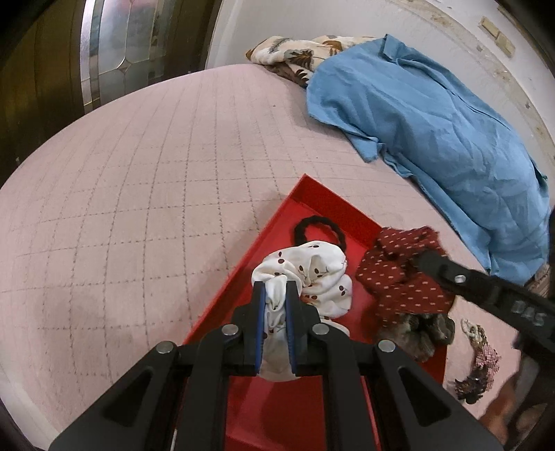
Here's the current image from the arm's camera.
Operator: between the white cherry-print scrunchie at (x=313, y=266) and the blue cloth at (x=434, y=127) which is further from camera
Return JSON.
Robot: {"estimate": "blue cloth"}
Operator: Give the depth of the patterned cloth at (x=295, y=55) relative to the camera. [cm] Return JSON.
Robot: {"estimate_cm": 41.5}
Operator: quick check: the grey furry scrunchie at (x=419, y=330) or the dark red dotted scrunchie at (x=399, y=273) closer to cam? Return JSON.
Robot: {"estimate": "dark red dotted scrunchie"}
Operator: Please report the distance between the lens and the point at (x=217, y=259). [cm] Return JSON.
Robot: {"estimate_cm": 16.8}
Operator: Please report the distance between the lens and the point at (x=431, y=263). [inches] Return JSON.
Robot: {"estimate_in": 4.6}
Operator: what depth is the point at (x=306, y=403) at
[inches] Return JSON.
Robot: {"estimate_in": 4.7}
